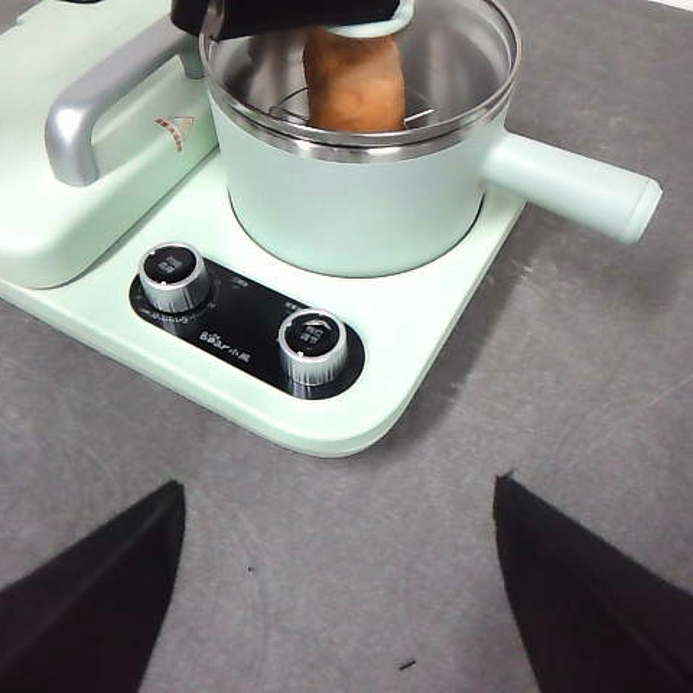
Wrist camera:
distance gripper fingertips→the orange-brown potato located at 355,80, in cm?
25.6

